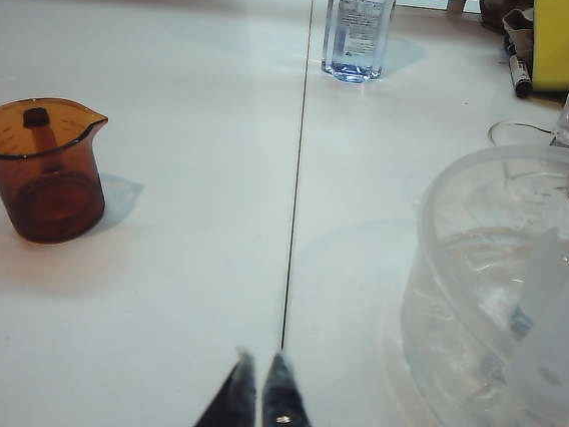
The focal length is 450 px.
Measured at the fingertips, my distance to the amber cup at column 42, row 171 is 185 millimetres.
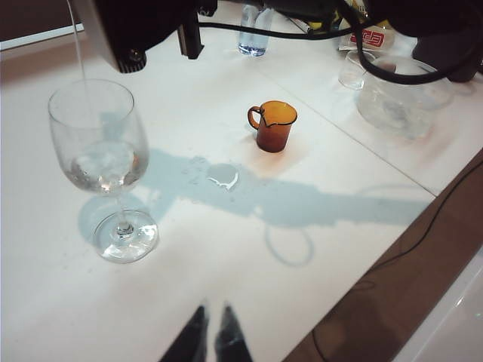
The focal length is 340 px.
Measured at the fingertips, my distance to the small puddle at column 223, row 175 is 415 millimetres.
